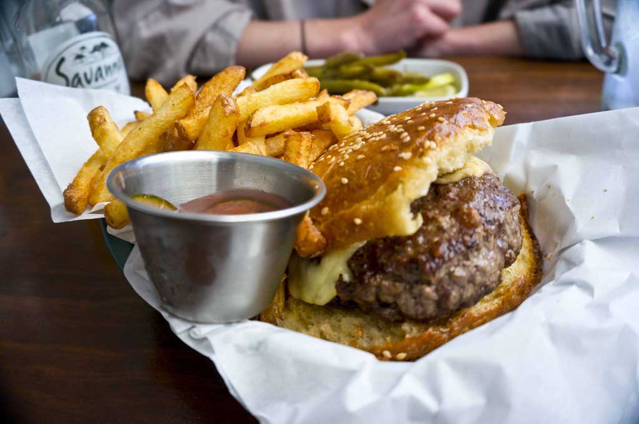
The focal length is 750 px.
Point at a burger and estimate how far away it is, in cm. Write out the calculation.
Location: (409, 236)
Edges: (322, 338), (503, 111)
Span in pixels = √((503 - 322)² + (338 - 111)²) = 290 px
Real span ≈ 10.5 cm
Depth = focal length · real span / span in pixels = 750 · 10.5 / 290 = 27.2 cm
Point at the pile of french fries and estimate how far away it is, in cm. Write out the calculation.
Location: (219, 126)
Edges: (63, 192), (373, 93)
Span in pixels = √((373 - 63)² + (192 - 93)²) = 325 px
Real span ≈ 14.0 cm
Depth = focal length · real span / span in pixels = 750 · 14.0 / 325 = 32.3 cm
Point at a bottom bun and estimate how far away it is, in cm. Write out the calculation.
Location: (414, 330)
Edges: (264, 319), (540, 277)
Span in pixels = √((540 - 264)² + (319 - 277)²) = 279 px
Real span ≈ 10.4 cm
Depth = focal length · real span / span in pixels = 750 · 10.4 / 279 = 28.0 cm
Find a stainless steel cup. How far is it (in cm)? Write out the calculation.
Location: (214, 242)
Edges: (108, 189), (287, 258)
Span in pixels = √((287 - 108)² + (258 - 189)²) = 192 px
Real span ≈ 6.4 cm
Depth = focal length · real span / span in pixels = 750 · 6.4 / 192 = 25.0 cm
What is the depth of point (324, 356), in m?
0.240
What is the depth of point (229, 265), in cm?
24.6
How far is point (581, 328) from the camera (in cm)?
24.9
